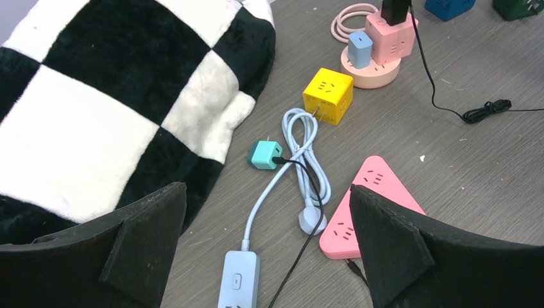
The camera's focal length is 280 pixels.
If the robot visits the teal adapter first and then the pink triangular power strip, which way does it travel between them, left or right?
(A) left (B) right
(B)
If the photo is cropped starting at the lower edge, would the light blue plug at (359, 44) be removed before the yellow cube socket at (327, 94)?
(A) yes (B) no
(B)
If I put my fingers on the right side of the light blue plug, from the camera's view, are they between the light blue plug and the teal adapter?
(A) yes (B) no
(B)
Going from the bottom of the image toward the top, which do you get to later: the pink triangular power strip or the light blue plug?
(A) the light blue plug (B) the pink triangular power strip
(A)
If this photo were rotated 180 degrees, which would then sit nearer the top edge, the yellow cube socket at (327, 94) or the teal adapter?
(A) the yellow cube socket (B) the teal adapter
(B)
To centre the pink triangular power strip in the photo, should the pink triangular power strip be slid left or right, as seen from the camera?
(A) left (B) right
(A)
